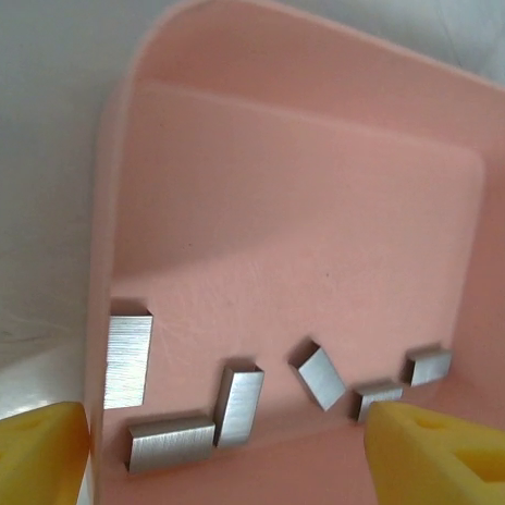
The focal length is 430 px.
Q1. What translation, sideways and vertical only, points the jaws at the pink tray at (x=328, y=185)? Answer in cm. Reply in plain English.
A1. Relative to where the gripper currently aims, the pink tray lies 3.4 cm right and 3.3 cm up.

